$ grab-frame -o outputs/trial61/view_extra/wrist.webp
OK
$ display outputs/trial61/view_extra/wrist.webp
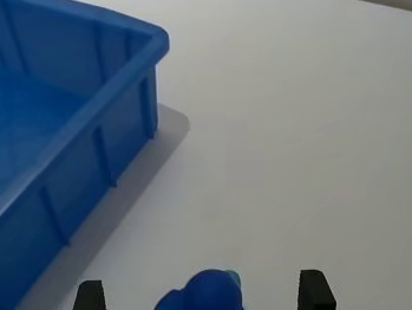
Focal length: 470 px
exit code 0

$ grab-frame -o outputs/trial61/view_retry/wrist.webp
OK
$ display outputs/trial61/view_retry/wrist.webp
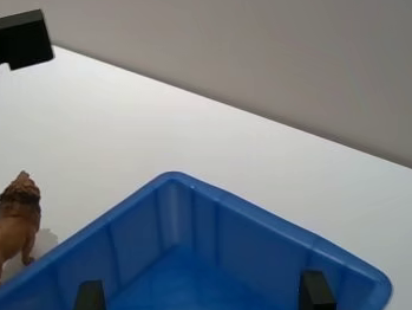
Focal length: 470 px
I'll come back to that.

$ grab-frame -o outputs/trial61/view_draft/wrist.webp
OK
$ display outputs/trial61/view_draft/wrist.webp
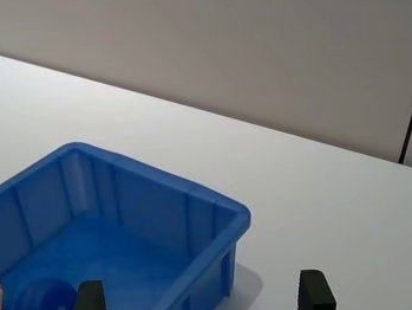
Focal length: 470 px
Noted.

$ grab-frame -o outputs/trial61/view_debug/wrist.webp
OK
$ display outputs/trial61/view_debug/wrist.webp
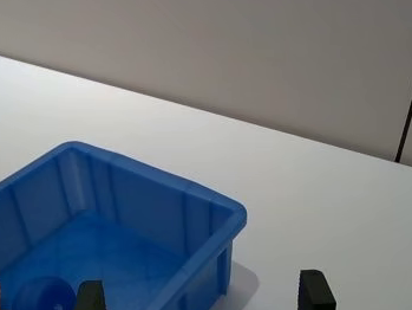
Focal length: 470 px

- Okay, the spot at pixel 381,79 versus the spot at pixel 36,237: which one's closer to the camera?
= spot at pixel 36,237
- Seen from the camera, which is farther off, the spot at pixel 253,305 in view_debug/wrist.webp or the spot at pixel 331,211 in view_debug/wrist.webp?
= spot at pixel 331,211 in view_debug/wrist.webp
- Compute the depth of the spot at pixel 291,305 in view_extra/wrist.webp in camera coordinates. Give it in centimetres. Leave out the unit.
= 23.6
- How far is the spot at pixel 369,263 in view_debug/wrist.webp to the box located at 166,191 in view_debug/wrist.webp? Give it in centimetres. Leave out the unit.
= 17.5
